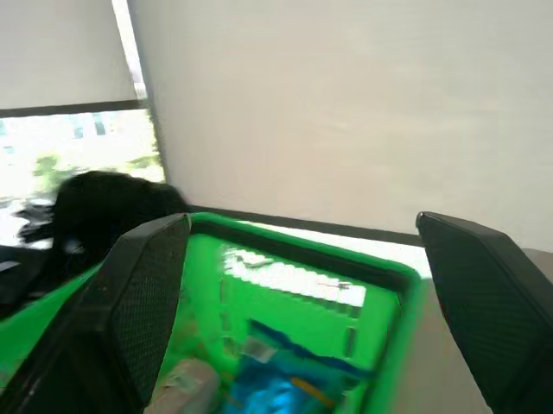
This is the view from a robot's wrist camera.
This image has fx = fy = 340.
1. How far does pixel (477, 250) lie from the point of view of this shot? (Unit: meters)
Approximately 0.074 meters.
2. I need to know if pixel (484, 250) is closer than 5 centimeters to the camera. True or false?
False
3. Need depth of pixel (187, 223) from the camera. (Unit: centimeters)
10.4 centimeters or so.
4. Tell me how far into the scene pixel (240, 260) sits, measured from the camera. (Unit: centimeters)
The camera is 36.7 centimeters from pixel (240, 260).
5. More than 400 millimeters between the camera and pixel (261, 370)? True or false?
False
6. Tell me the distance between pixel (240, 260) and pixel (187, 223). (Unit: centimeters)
It's about 26.8 centimeters.
